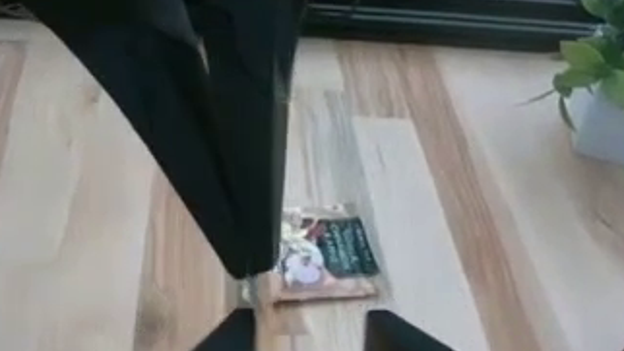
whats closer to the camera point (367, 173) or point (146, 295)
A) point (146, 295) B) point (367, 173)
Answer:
A) point (146, 295)
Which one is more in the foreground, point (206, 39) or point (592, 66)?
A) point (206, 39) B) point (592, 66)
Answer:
A) point (206, 39)
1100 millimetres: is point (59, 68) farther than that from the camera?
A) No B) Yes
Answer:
A) No
